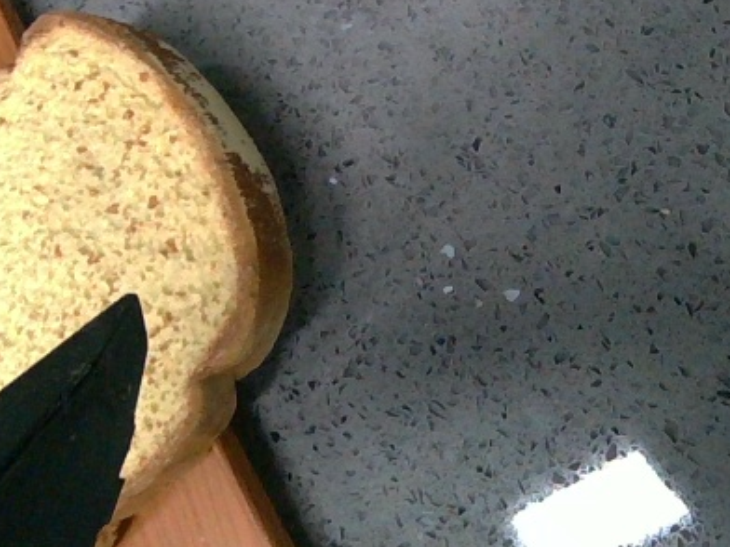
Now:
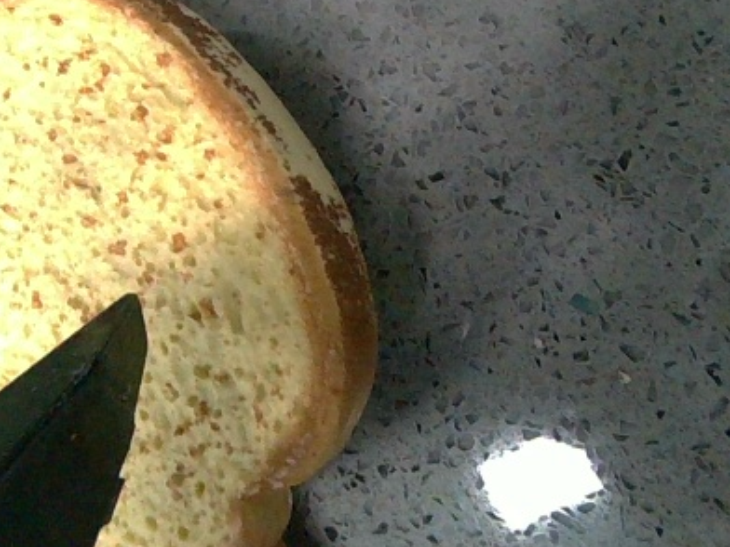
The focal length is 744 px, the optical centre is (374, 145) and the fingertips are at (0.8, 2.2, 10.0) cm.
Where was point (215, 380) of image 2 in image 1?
[176, 296]
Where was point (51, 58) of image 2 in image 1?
[70, 80]
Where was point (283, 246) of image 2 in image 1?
[219, 198]
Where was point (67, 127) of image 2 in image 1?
[80, 127]
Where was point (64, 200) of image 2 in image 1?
[77, 178]
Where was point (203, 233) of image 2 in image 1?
[168, 194]
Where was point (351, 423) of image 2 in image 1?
[271, 327]
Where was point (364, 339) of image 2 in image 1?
[277, 266]
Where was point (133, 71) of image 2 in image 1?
[124, 86]
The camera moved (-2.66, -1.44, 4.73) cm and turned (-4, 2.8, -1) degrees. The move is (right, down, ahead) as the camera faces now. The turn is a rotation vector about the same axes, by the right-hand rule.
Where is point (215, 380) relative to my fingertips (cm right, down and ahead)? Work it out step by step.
In image 1: (176, 296)
Lens distortion: small
Without the rotation = (176, 296) rotated by (4, -2.8, 1) degrees = (137, 241)
Shift in y = 241 - 380 = -139 px
Pixels from centre = 241 - 145 = 96 px
Depth = (focal length · move down - pixels from centre · move ahead) / shift = (744 · (-1.44) - 96 · 4.73) / (-139) = (-1071.36 - 454.08) / (-139) = -1525.44 / (-139) = 11.0 cm
Right of the camera = (x - centre x) · depth / focal length = (215 - 374) · 11.0 / 744 = -2.4 cm
Down from the camera = (y - centre y) · depth / focal length = (380 - 145) · 11.0 / 744 = 3.5 cm
Offset = (right, down, depth) - fingertips = (-2.4, 3.5, 11.0) - (0.8, 2.2, 10.0) = (-3.2, 1.3, 1.0) cm
Would the fingertips close on that exact spot? maybe
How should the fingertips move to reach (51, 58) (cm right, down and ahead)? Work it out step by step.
In image 1: (70, 80)
Lens distortion: small
Without the rotation = (70, 80) rotated by (4, -2.8, 1) degrees = (25, 19)
Shift in y = 19 - 58 = -39 px
Pixels from centre = 19 - 145 = -126 px
Depth = (focal length · move down - pixels from centre · move ahead) / shift = (744 · (-1.44) - (-126) · 4.73) / (-39) = (-1071.36 - (-595.98)) / (-39) = -475.38 / (-39) = 12.2 cm
Right of the camera = (x - centre x) · depth / focal length = (51 - 374) · 12.2 / 744 = -5.3 cm
Down from the camera = (y - centre y) · depth / focal length = (58 - 145) · 12.2 / 744 = -1.4 cm
Offset = (right, down, depth) - fingertips = (-5.3, -1.4, 12.2) - (0.8, 2.2, 10.0) = (-6.1, -3.6, 2.2) cm
Would the fingertips close on that exact spot? no
